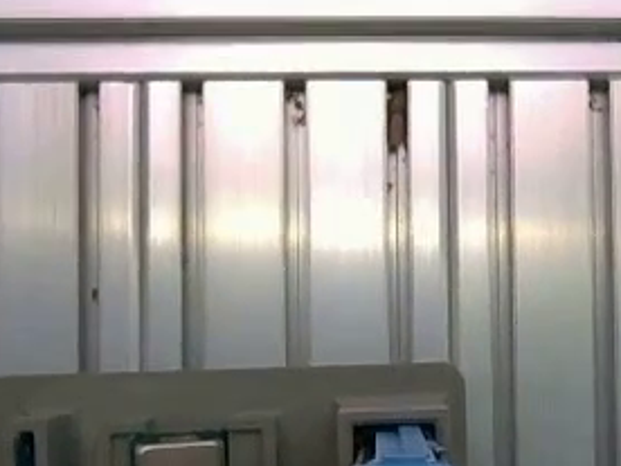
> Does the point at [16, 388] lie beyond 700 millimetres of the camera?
no
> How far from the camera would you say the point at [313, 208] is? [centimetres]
35.2 centimetres
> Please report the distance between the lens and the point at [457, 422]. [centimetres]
33.3 centimetres
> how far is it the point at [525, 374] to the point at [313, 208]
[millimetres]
105 millimetres
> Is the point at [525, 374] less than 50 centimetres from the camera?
yes
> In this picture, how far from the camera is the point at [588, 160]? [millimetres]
347 millimetres
